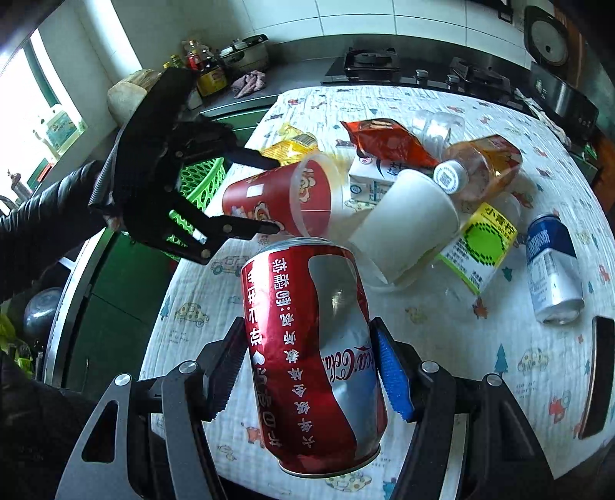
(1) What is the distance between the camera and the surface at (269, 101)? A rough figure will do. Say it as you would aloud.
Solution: Twenty-four inches
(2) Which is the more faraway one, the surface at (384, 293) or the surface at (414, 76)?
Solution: The surface at (414, 76)
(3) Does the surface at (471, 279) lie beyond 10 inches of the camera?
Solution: No
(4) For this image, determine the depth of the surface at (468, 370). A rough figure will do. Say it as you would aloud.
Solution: Six inches
